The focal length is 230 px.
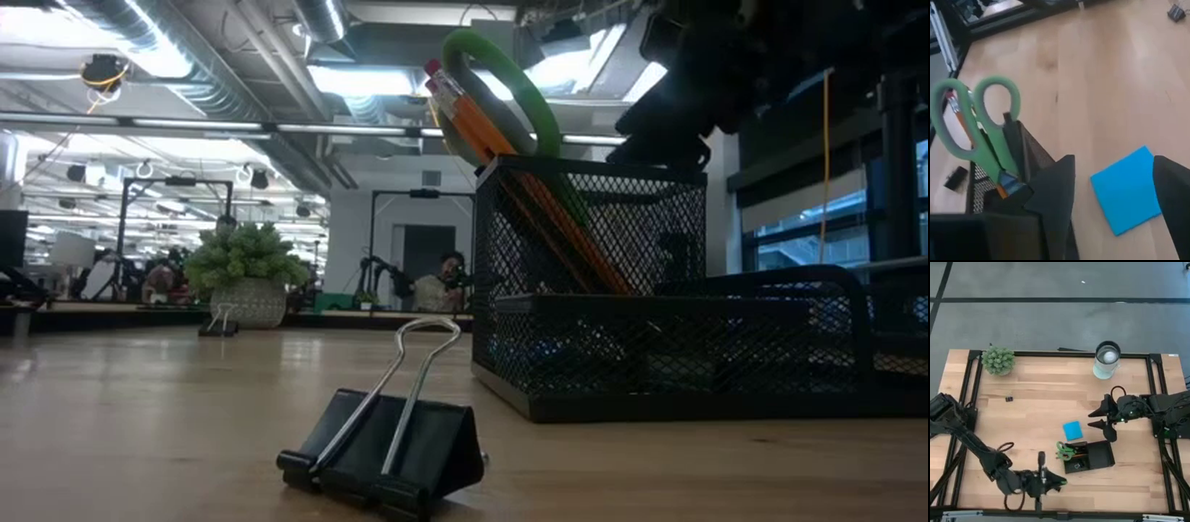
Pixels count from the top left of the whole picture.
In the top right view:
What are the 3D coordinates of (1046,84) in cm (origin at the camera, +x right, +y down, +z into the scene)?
(-2.2, -8.0, 42.1)

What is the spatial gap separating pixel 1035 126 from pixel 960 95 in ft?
0.54

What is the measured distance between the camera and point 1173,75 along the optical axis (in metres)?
0.32

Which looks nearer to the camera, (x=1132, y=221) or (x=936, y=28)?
(x=1132, y=221)

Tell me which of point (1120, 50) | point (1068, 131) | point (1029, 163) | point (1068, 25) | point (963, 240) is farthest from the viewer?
point (1068, 25)

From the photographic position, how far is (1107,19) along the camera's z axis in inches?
18.71

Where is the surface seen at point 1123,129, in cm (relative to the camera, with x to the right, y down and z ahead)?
(8.5, -0.1, 30.2)

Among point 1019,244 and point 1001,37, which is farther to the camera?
point 1001,37

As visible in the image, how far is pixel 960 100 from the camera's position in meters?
0.21

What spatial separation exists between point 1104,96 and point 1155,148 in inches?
4.76

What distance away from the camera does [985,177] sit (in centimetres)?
23.7

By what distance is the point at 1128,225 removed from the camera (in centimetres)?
22.6

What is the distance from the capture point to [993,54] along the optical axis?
0.56 metres

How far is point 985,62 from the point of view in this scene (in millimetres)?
550

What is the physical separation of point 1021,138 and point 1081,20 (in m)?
0.40

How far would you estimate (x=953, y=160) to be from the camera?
393 millimetres

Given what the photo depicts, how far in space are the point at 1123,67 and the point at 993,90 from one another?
0.25 metres
